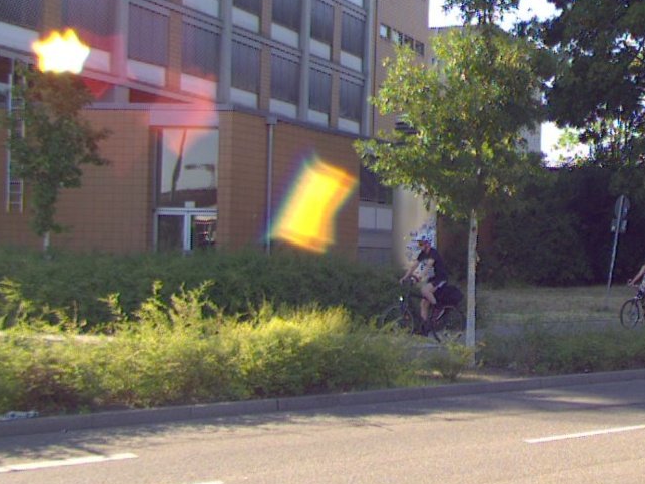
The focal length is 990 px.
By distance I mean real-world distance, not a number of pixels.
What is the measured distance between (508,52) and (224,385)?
548 cm

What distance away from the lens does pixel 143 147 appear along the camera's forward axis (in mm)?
27485

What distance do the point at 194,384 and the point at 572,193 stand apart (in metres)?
34.0

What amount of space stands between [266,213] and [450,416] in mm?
17830

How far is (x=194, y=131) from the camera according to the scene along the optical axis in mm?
29149

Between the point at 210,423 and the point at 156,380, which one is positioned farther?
the point at 156,380

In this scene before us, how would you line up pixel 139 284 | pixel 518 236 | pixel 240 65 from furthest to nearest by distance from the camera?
pixel 240 65 → pixel 518 236 → pixel 139 284

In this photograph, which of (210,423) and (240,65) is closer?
(210,423)

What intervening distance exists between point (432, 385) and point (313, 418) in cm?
246

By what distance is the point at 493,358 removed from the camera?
1388cm

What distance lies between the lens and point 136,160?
27536 millimetres

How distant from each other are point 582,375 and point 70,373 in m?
6.94

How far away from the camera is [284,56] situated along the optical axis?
50697mm

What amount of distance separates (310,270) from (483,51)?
723 cm

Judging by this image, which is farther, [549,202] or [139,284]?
[549,202]

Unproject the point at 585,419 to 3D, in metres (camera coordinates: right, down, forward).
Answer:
(2.68, 1.74, 9.80)

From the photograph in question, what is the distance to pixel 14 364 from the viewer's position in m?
10.1

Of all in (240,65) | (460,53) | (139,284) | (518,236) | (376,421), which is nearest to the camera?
(376,421)

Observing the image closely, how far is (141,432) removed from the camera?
9439 mm

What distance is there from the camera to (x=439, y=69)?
13.8m

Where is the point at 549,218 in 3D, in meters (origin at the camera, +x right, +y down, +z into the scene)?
(9.17, -0.92, 39.17)

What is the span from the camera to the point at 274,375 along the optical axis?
37.0ft

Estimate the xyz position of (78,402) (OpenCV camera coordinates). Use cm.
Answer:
(-237, 153, 1025)
